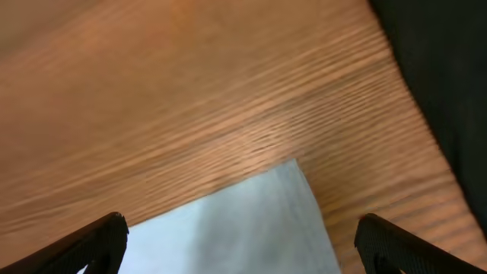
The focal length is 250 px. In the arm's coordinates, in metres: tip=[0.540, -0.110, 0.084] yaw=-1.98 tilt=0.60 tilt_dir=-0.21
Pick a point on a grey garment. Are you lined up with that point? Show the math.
Grey garment: at (249, 229)
Where the gripper would land if lowered straight down: (258, 202)
Error right in the image ≈ -0.006 m
Error up in the image ≈ -0.020 m
Image right, in the arm's axes = (cos(yaw), sin(yaw)) = (cos(-1.98), sin(-1.98)) = (-0.398, -0.917)
Image up, in the arm's axes = (-sin(yaw), cos(yaw)) = (0.917, -0.398)
Move = error right × image right + error up × image up = -0.006 × (-0.398, -0.917) + (-0.020) × (0.917, -0.398) = (-0.016, 0.013) m
Target = tip + move = (0.540, -0.110) + (-0.016, 0.013) = (0.524, -0.097) m
Length of the move = √((-0.016)² + 0.013²) = 0.021 m
Lined up (within 0.02 m)? 0.021 ≥ 0.02, so no
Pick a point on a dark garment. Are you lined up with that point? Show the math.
Dark garment: at (435, 29)
Where the gripper would land if lowered straight down: (258, 202)
Error right in the image ≈ 0.129 m
Error up in the image ≈ 0.122 m
Image right, in the arm's axes = (cos(yaw), sin(yaw)) = (cos(-1.98), sin(-1.98)) = (-0.398, -0.917)
Image up, in the arm's axes = (-sin(yaw), cos(yaw)) = (0.917, -0.398)
Move = error right × image right + error up × image up = 0.129 × (-0.398, -0.917) + 0.122 × (0.917, -0.398) = (0.061, -0.167) m
Target = tip + move = (0.540, -0.110) + (0.061, -0.167) = (0.601, -0.277) m
Length of the move = √(0.061² + (-0.167)²) = 0.178 m
Lined up (within 0.02 m)? 0.178 ≥ 0.02, so no
